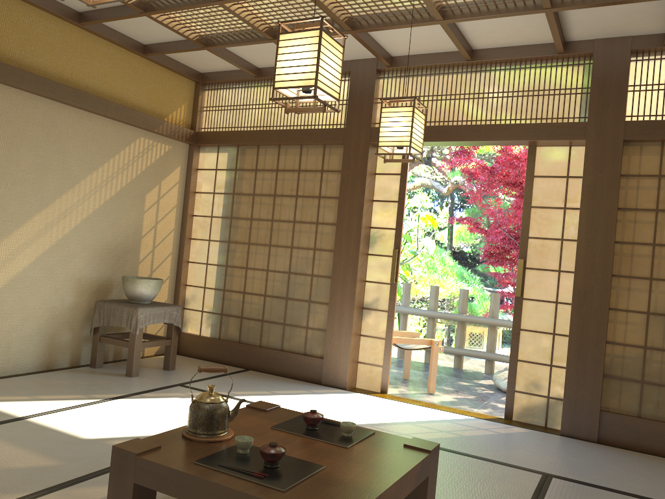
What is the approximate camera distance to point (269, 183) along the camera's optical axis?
576cm

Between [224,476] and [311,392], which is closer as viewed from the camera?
[224,476]

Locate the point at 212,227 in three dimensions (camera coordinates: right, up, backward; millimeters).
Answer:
(-1268, 236, -6063)

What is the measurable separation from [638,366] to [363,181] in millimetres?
2624

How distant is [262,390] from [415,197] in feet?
23.1

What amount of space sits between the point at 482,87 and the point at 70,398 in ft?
13.1

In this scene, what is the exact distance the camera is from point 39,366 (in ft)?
15.7

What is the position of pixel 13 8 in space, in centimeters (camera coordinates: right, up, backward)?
(-242, 183, -436)

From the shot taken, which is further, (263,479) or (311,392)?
(311,392)

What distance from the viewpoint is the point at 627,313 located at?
167 inches

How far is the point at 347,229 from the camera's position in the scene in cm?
522

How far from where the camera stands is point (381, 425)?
4.10 metres

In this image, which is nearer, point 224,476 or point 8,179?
point 224,476

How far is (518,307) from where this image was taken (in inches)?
184

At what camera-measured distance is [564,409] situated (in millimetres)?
4301

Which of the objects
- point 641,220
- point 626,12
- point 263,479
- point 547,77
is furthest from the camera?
point 547,77

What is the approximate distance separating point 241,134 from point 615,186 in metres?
3.48

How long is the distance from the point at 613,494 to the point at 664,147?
8.12 ft

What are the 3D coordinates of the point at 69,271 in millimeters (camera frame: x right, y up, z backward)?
(-2267, -193, -4969)

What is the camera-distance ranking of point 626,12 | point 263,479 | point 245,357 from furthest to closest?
1. point 245,357
2. point 626,12
3. point 263,479

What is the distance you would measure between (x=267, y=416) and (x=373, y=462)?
72 cm

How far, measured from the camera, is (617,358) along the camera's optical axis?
424 cm

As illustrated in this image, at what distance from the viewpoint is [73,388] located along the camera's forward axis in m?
4.31
